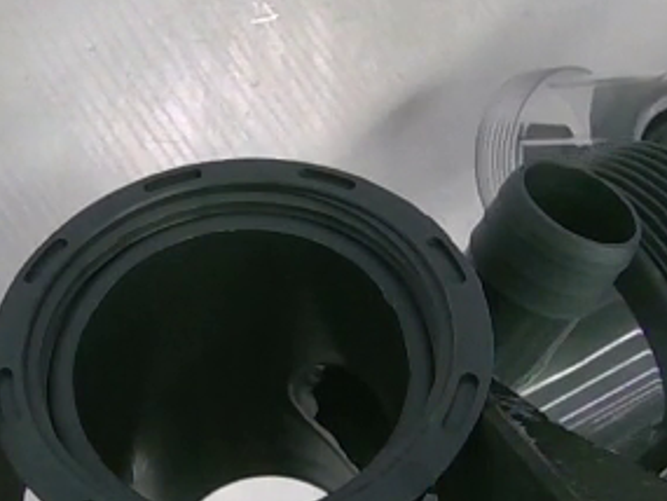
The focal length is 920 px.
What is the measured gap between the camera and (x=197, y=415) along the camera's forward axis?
0.554 feet

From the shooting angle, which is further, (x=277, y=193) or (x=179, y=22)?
(x=179, y=22)

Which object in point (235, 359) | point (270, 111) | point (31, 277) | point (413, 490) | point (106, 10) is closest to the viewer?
point (413, 490)

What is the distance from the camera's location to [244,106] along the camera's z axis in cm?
33.3

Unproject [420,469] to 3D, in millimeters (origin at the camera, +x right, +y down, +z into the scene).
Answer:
(10, 28, 117)

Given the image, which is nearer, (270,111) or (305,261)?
(305,261)

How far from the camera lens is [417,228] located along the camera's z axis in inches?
5.63

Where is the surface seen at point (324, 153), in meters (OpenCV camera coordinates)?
(-0.005, -0.036, 0.345)

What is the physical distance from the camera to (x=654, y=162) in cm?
19.8

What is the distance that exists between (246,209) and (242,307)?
1.9cm

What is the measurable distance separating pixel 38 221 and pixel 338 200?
19.4 cm

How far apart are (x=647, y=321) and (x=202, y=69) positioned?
0.195 meters

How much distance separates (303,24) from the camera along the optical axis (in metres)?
0.338

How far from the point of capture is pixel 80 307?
0.451 feet

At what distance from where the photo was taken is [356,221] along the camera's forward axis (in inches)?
5.71

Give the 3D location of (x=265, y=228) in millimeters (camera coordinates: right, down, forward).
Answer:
(-11, -3, 146)

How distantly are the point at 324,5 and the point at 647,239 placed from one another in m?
0.190

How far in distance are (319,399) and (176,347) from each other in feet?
0.092

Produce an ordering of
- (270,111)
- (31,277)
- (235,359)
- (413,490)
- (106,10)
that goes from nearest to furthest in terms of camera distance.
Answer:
(413,490), (31,277), (235,359), (106,10), (270,111)

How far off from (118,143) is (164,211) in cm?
18.2

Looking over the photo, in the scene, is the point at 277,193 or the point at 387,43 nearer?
the point at 277,193

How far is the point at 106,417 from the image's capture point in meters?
0.144

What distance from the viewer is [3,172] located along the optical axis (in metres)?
0.306
